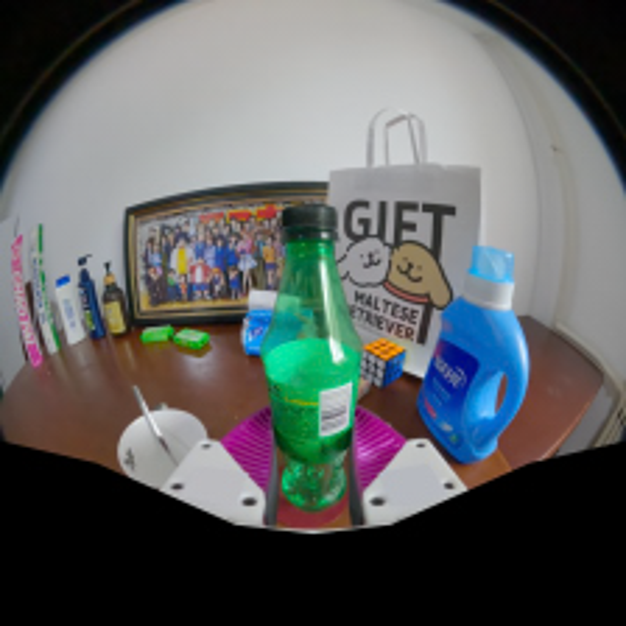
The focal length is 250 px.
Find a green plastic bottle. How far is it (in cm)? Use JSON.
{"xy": [311, 347], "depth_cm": 9.9}
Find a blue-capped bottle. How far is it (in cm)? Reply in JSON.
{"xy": [482, 342], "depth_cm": 19.8}
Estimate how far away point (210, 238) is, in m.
0.567
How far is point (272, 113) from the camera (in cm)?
51.0
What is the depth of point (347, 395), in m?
0.106
